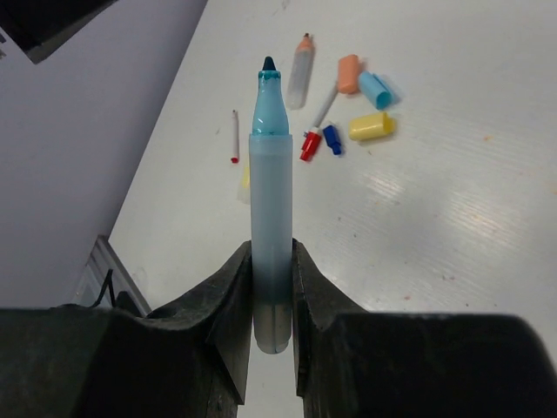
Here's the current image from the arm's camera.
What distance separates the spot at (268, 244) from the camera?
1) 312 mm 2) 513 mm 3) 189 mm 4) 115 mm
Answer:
4)
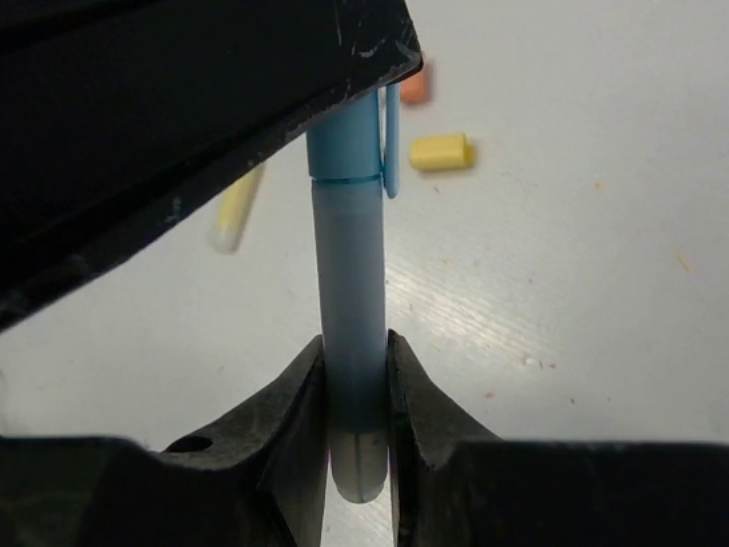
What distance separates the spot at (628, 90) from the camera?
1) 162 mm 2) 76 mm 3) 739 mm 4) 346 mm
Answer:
4)
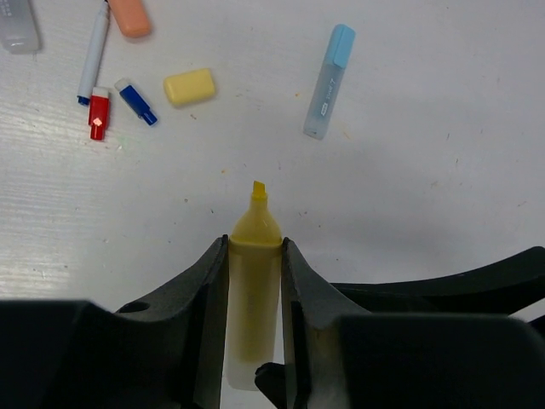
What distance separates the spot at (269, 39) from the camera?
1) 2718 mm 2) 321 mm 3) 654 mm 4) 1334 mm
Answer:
2)
